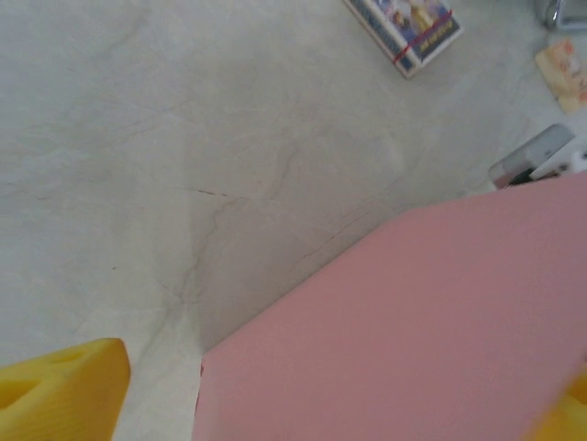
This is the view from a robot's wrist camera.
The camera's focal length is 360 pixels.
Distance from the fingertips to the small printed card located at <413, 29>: 26.5 cm.
